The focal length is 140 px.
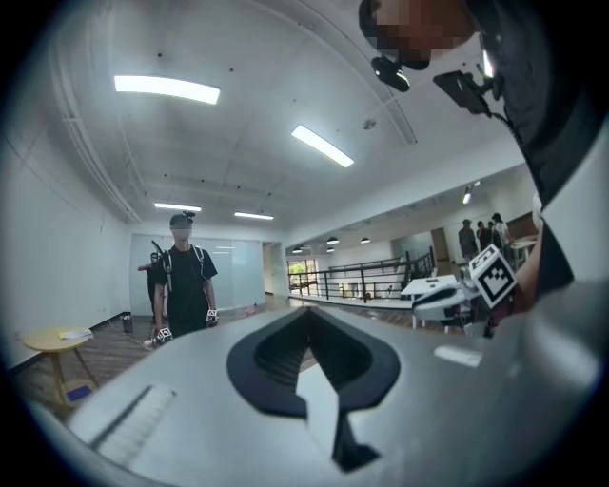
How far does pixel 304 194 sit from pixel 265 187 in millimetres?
1327

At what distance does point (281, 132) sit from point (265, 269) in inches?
197.67

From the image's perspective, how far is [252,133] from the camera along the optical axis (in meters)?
2.262

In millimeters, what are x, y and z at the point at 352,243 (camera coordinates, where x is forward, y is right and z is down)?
(4990, 1609, 113)

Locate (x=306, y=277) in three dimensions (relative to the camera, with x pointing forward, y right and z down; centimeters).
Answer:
(493.1, -1.3, 130.9)

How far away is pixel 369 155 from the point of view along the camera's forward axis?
301.3 cm

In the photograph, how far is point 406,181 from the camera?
2.545 metres

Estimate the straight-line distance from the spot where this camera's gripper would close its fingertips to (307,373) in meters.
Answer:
0.512

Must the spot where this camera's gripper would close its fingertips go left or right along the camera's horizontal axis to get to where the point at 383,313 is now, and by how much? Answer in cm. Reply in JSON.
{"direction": "right", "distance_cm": 150.5}

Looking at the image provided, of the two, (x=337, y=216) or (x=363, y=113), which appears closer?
(x=363, y=113)

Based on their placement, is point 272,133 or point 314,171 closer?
point 272,133

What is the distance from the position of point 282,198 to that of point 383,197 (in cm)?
327.7

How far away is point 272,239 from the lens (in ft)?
18.080

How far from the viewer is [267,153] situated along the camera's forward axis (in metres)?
2.837

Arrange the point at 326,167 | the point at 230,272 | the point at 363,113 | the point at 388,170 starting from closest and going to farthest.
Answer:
1. the point at 363,113
2. the point at 388,170
3. the point at 326,167
4. the point at 230,272

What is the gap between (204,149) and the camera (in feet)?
7.575

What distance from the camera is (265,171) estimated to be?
3.429 metres

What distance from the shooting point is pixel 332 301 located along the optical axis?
3900mm

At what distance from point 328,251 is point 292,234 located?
1525 mm

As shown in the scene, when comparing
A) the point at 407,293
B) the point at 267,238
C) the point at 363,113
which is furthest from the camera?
the point at 267,238

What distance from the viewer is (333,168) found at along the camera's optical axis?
3.548 metres

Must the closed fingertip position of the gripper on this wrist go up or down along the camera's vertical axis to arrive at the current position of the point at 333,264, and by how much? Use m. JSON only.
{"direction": "down", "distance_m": 0.850}

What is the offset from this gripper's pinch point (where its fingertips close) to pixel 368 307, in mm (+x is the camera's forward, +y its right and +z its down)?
(2901, 1412, 1520)

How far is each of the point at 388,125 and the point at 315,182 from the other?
2446mm

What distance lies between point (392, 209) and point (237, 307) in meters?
5.066

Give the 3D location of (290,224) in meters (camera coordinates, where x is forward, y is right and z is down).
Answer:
(5.654, -0.654, -0.630)
